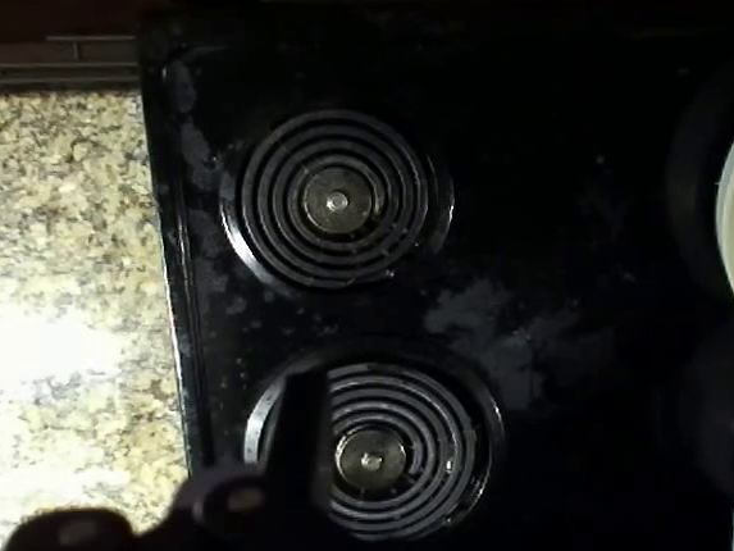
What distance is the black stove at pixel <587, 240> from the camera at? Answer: around 79.8 centimeters
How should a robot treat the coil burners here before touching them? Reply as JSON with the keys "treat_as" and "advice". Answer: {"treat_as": "possibly hot", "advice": "Check that the burners are off and cool before making contact."}
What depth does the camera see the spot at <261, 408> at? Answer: around 82.8 centimeters
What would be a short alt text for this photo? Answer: Overhead view of coil burners
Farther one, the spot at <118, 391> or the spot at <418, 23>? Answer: the spot at <118, 391>
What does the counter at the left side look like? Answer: It is a speckled, stone-like countertop in beige and grey tones.
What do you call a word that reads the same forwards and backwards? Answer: A palindrome
